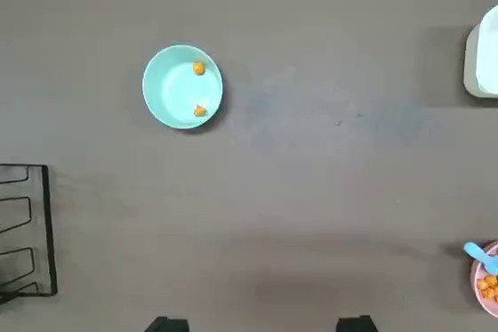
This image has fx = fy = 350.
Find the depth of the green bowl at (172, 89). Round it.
approx. 54 centimeters
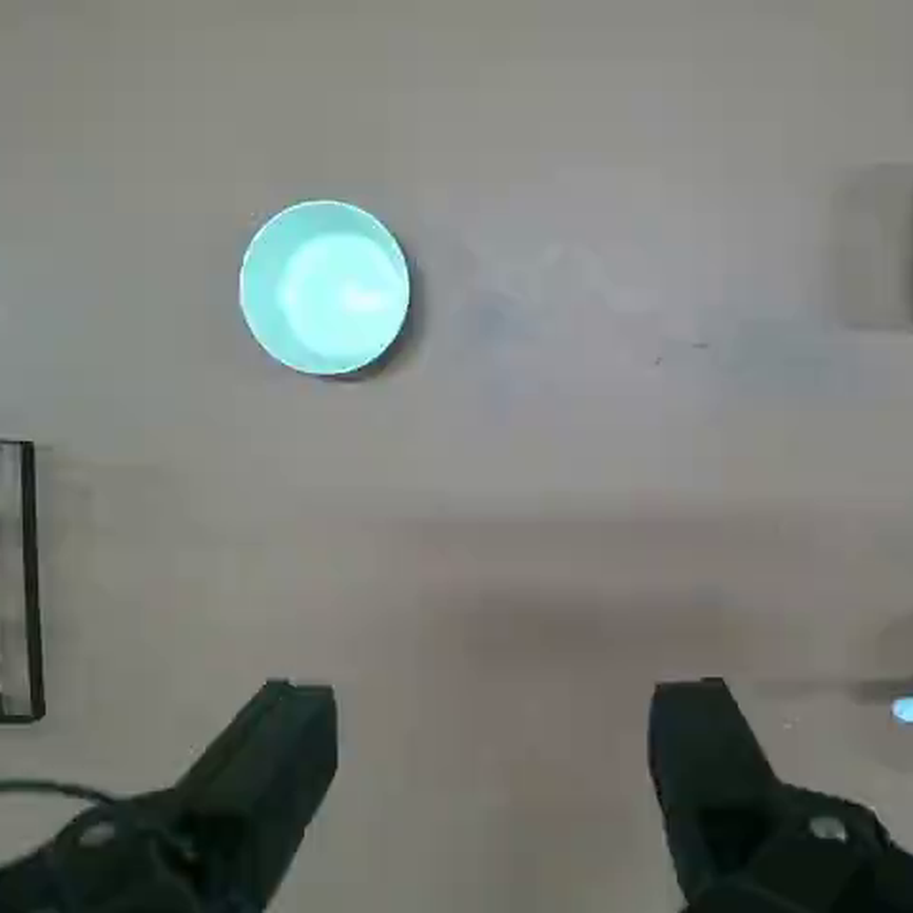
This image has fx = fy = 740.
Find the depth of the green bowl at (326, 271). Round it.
approx. 54 centimeters
